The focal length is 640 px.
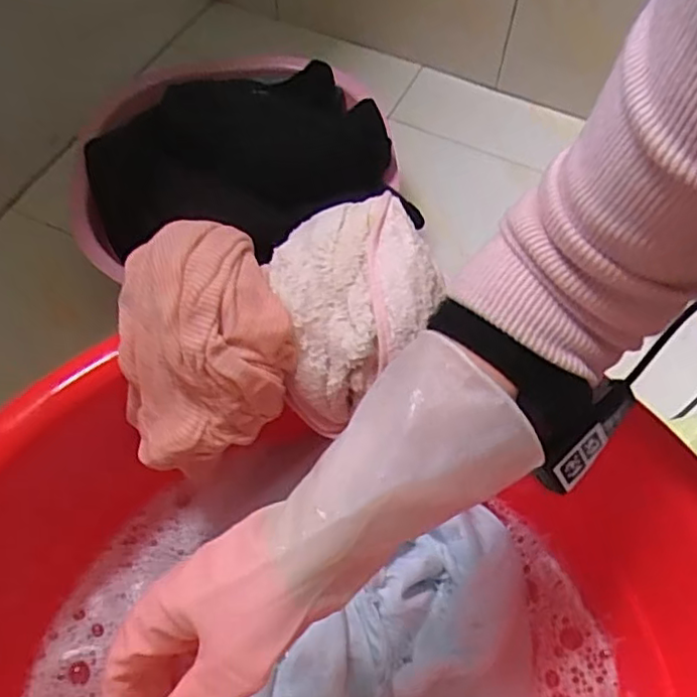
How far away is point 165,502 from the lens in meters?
0.53

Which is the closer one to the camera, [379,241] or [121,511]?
[379,241]

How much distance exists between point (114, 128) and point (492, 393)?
47.2 centimetres

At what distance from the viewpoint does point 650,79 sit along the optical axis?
240mm

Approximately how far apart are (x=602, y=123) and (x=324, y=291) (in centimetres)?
21.1

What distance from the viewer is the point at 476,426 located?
12.14 inches

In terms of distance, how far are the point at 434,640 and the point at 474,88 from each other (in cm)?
71.0

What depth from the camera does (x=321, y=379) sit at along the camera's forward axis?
0.44m

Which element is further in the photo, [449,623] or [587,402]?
[449,623]

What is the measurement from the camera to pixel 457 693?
0.47 metres

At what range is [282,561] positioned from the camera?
0.965 feet

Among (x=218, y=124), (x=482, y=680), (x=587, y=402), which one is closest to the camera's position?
(x=587, y=402)

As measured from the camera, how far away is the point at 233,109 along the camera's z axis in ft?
1.97

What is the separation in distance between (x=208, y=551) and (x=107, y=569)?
0.779 feet

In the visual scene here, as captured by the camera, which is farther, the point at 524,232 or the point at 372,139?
the point at 372,139

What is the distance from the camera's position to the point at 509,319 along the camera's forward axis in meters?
0.32

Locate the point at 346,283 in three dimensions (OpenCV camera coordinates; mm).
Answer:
(-1, -44, 438)

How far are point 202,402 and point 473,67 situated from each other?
674 mm

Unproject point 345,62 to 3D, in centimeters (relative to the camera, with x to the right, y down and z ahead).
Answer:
(-0.4, -41.4, 93.4)

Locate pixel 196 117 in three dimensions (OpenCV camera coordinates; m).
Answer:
(-0.140, -0.213, 0.594)

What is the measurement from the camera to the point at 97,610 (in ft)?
1.59

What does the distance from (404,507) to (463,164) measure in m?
0.58

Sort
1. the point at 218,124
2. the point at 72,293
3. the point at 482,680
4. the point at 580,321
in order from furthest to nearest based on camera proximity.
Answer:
1. the point at 72,293
2. the point at 218,124
3. the point at 482,680
4. the point at 580,321
